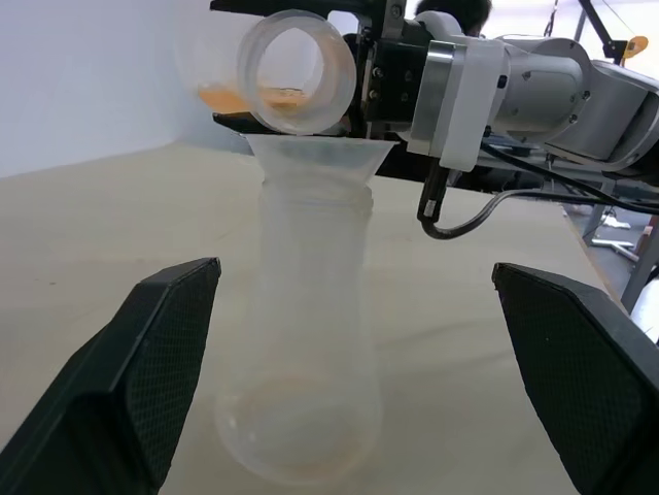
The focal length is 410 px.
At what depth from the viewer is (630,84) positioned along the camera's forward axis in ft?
0.771

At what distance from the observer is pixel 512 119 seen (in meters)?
0.228

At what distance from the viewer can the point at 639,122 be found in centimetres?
24.1

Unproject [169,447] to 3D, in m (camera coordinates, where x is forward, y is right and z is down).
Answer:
(0.070, -0.028, 0.034)

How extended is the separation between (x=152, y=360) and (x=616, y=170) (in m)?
0.303

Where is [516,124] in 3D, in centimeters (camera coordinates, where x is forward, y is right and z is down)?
(23.3, 10.7, -7.3)

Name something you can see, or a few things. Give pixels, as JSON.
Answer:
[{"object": "bottle", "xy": [309, 341]}, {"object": "funnel", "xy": [320, 158]}]

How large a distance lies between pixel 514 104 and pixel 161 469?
0.232 meters

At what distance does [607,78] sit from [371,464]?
0.253 metres

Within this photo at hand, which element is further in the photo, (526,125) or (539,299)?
(526,125)

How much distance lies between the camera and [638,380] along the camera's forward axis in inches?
2.28

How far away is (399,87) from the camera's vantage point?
0.180 metres

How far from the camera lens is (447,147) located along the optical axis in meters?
0.187

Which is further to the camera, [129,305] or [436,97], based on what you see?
[436,97]

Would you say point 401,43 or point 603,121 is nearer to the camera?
point 401,43

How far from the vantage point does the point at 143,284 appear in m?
0.076

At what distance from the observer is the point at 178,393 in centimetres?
7.3
